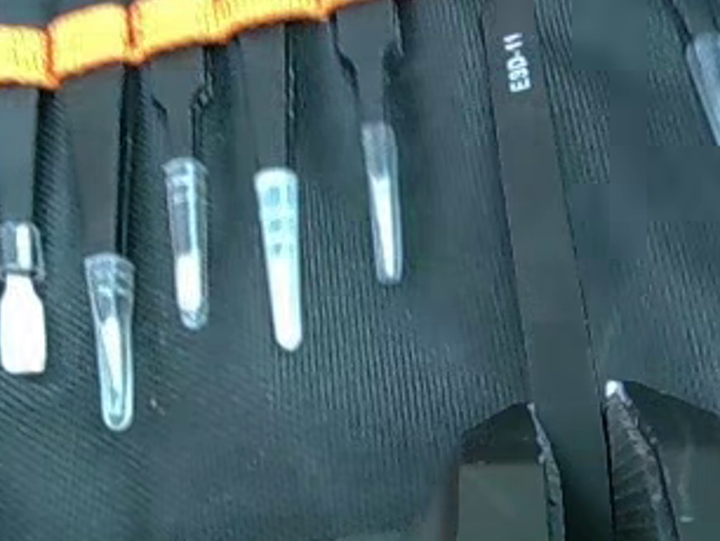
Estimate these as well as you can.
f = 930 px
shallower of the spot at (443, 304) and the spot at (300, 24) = The spot at (443, 304).
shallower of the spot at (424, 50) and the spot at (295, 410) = The spot at (295, 410).
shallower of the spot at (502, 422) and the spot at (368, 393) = The spot at (502, 422).
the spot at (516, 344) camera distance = 120 millimeters.
